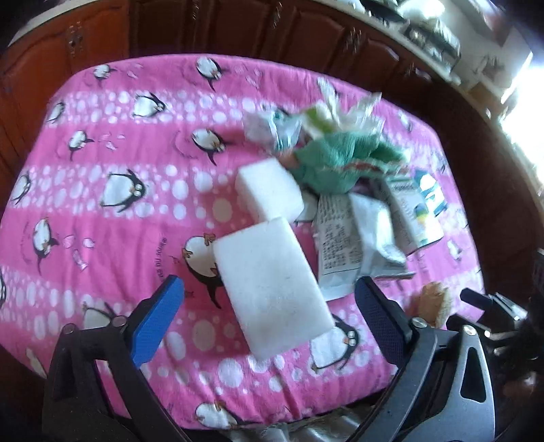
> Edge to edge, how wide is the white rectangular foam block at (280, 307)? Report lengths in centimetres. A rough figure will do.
Somewhere near 6 centimetres.
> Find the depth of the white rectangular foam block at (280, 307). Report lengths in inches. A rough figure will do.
The camera is 5 inches from the white rectangular foam block at (280, 307).
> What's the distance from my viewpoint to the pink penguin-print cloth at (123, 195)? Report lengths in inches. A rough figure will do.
Estimated at 7 inches.
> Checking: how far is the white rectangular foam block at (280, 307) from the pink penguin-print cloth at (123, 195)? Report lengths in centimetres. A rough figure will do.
17 centimetres or so.
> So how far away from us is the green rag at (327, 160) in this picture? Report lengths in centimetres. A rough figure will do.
18 centimetres.
